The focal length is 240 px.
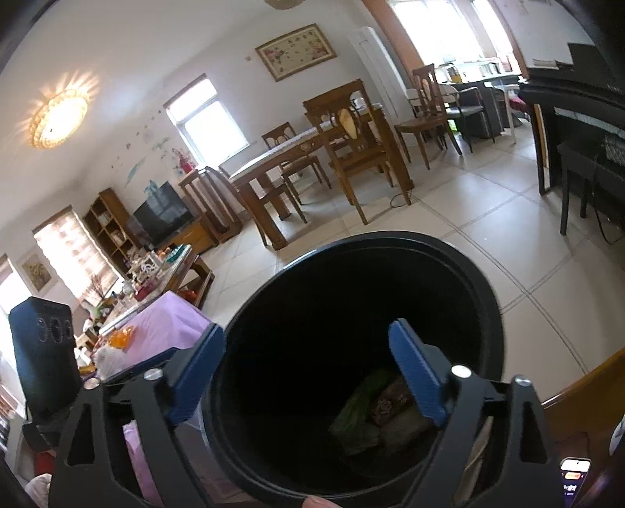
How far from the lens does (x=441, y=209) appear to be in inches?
58.87

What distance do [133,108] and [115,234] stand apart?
91.65 inches

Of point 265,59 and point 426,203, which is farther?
point 265,59

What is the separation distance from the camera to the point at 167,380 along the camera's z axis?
0.225ft

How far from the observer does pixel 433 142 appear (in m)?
2.54

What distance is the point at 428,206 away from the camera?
62.86 inches

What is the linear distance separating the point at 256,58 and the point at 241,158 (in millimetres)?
1604

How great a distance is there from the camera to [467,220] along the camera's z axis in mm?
1271

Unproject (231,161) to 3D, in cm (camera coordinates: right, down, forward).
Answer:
(-116.5, -152.9, 329.3)

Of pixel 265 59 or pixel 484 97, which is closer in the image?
pixel 484 97

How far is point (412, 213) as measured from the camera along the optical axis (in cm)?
163.1

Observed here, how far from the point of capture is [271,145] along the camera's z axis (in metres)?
3.06

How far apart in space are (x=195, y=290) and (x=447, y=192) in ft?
8.31

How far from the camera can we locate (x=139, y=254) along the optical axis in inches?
140.75

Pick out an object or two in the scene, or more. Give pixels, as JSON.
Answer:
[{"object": "green packet", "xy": [356, 410]}, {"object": "phone", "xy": [574, 477]}, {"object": "carton", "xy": [402, 424]}]

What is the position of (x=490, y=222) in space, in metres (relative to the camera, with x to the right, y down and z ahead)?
(1.108, -0.242, 1.144)

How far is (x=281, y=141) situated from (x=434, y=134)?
6.638 feet

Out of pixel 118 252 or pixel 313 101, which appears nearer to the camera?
pixel 313 101
